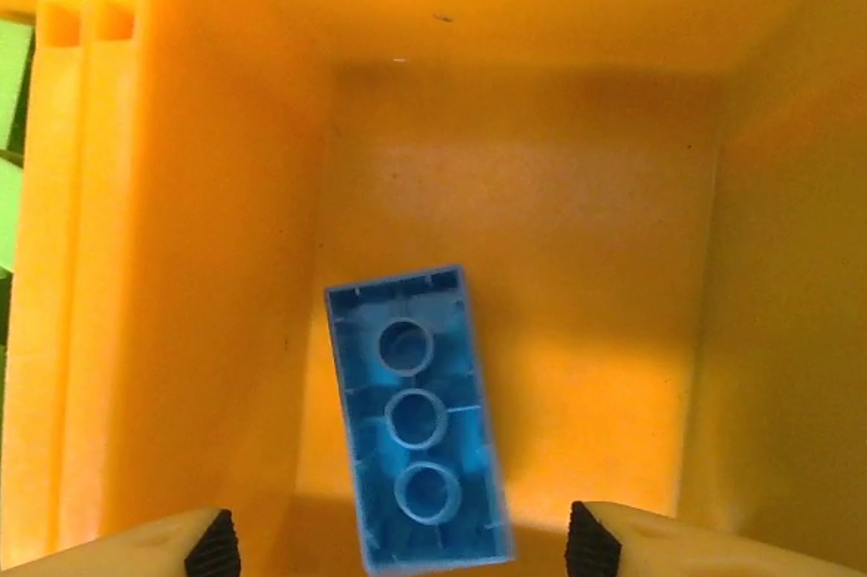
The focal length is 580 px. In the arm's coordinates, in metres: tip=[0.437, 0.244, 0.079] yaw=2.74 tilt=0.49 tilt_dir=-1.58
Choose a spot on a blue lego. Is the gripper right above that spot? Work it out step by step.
Blue lego: at (429, 497)
Where the gripper would land: (434, 472)
Offset right in the picture ≈ -0.002 m
Offset up in the picture ≈ -0.006 m
Picture right, in the arm's axes = (cos(yaw), sin(yaw)) = (cos(2.74), sin(2.74)) = (-0.920, 0.391)
Picture up, in the arm's axes = (-sin(yaw), cos(yaw)) = (-0.391, -0.920)
Move = offset right * picture right + offset up * picture up = -0.002 * (-0.920, 0.391) + (-0.006) * (-0.391, -0.920) = (0.004, 0.005) m
Goal = tip + move = (0.437, 0.244) + (0.004, 0.005) = (0.441, 0.249) m
Length of the move = sqrt(0.004^2 + 0.005^2) = 0.006 m
Lined up (within 0.02 m)? 0.006 < 0.02, so yes
